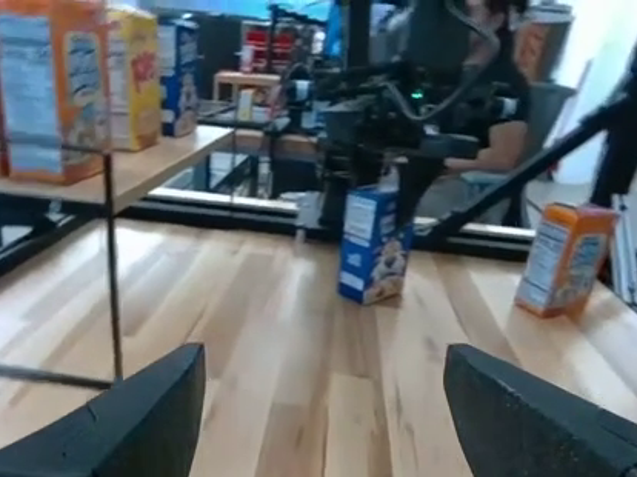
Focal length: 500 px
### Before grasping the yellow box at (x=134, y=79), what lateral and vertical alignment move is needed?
Left 15 cm, up 7 cm.

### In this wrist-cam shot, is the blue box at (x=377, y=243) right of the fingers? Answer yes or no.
Yes.

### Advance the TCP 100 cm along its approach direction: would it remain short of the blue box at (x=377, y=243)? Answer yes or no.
No.

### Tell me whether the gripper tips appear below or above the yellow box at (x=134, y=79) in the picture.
Below.

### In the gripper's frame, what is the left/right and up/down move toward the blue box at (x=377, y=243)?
Right 8 cm, down 9 cm.

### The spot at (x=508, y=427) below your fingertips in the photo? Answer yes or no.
Yes.

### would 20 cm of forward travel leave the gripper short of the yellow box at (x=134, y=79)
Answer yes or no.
Yes.

